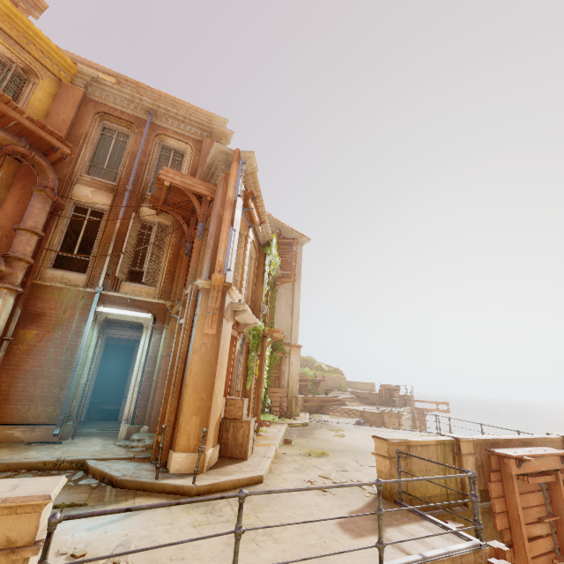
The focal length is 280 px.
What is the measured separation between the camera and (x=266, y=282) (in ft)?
45.3

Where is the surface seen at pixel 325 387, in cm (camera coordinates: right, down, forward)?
(442, 1067, 2858)

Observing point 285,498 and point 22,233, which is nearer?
point 285,498

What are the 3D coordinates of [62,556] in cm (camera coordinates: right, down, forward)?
(-275, 344, 353)

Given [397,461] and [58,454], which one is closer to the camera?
[397,461]

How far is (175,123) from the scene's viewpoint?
493 inches

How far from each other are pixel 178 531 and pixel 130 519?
893 millimetres

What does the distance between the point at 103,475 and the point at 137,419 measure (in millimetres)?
3124

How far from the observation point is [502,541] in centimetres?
675

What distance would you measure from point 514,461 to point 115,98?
18047 mm

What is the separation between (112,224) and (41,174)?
2367 mm

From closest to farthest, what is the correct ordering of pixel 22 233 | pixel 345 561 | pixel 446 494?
pixel 345 561 → pixel 446 494 → pixel 22 233

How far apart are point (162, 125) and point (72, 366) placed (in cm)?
1016

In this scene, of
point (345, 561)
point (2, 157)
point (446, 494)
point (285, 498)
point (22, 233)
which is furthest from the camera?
point (2, 157)

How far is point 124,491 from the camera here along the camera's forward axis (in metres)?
5.55

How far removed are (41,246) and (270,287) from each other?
12.2 meters

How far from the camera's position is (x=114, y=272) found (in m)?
9.91

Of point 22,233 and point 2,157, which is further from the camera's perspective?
point 2,157

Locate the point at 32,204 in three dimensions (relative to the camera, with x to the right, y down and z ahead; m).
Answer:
(-7.76, -2.39, 8.76)

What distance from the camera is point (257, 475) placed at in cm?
646

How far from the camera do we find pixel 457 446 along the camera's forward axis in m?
7.19

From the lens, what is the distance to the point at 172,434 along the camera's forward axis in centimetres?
671

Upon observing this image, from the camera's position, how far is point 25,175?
9414 millimetres
